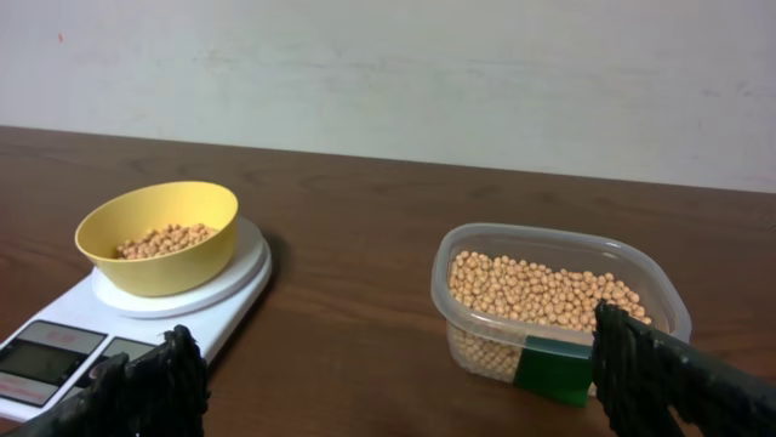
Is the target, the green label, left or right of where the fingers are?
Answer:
Right
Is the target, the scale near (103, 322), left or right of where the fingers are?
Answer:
Left
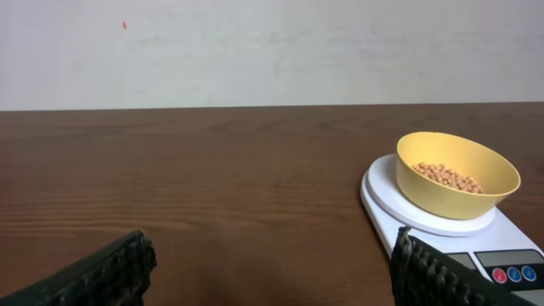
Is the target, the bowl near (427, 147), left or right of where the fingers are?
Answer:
Right
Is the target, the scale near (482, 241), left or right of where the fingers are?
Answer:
Right
